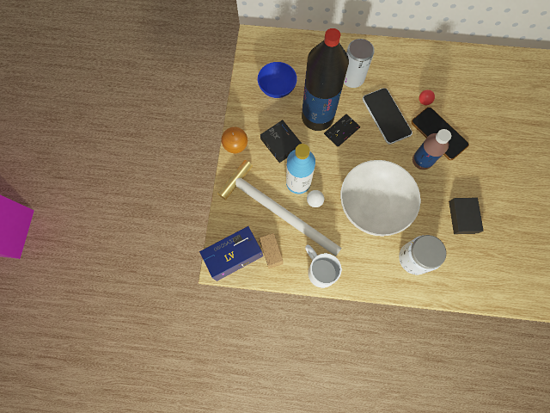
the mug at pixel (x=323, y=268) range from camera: 3.1 ft
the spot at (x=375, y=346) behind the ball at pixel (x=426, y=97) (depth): 2.4 ft
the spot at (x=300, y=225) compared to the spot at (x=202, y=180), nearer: the spot at (x=300, y=225)
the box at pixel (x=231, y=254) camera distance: 2.9 ft
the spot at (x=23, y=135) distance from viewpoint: 6.8 ft
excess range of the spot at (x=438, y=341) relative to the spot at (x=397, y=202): 2.6 ft
